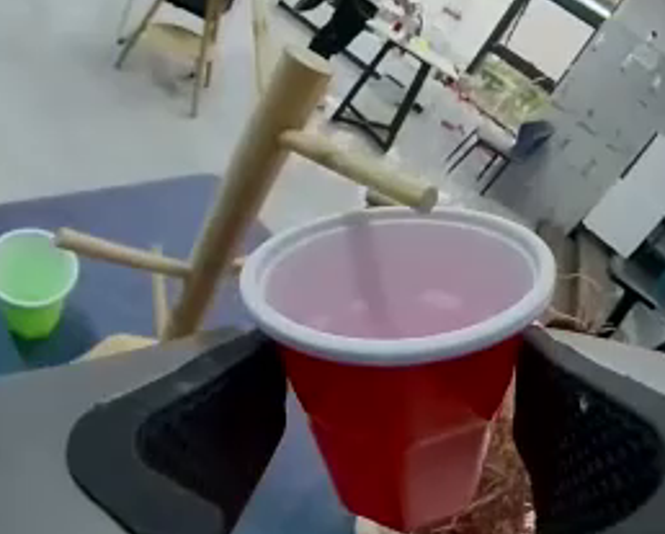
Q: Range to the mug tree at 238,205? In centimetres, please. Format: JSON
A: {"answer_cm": 16}
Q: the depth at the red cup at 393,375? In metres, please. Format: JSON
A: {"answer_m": 0.07}
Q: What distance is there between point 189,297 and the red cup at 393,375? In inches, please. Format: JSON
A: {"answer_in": 6}
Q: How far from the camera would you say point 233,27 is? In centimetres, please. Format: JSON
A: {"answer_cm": 300}
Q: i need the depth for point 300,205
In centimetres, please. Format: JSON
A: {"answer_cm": 189}
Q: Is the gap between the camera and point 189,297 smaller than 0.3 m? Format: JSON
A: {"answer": true}
